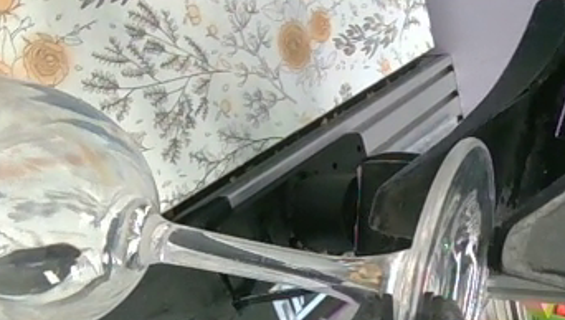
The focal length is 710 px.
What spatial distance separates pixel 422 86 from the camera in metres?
0.76

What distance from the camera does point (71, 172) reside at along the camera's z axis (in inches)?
6.81

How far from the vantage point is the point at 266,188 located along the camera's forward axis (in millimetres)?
564

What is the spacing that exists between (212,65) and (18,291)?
0.38m

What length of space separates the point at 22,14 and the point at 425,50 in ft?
1.47

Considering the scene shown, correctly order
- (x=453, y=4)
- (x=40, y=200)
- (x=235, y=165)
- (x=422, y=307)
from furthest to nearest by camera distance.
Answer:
(x=453, y=4) → (x=235, y=165) → (x=40, y=200) → (x=422, y=307)

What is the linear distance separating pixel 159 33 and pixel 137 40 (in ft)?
0.06

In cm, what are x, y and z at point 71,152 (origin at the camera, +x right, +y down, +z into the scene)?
(-4.7, -0.1, 17.6)

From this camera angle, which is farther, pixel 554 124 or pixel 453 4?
pixel 453 4

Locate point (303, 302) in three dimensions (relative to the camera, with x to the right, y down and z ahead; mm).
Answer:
(18, 120, 600)

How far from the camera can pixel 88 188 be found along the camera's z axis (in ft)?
0.57

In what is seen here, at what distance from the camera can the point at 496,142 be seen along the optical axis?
226 millimetres

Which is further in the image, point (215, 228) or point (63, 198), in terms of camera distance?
point (215, 228)

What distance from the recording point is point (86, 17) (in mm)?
464

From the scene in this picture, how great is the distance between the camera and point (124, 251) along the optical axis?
0.17 metres

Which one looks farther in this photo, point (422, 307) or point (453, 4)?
point (453, 4)

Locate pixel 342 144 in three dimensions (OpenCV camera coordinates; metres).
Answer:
(0.056, -0.014, 0.640)

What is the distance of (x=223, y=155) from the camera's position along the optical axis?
542mm

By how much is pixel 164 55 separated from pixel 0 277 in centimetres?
35.4

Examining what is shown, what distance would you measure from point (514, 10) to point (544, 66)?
1.813ft

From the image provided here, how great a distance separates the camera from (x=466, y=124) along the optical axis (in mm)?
230

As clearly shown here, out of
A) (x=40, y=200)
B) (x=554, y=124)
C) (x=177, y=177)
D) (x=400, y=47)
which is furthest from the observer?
(x=400, y=47)

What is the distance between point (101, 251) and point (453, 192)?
0.270 feet
